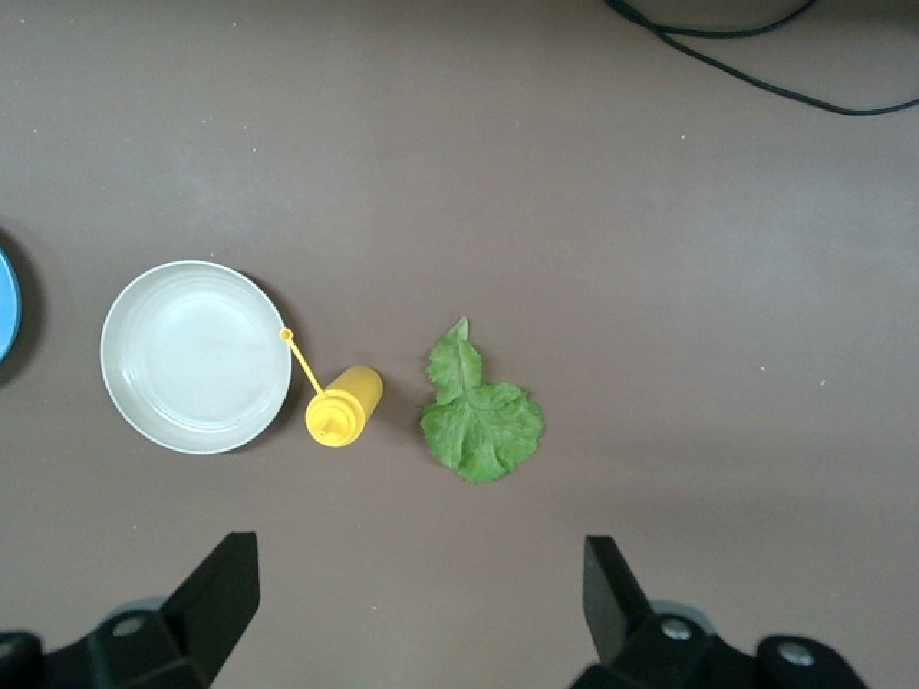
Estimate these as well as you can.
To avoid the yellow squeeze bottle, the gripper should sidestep right.
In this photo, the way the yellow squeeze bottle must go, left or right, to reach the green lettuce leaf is right.
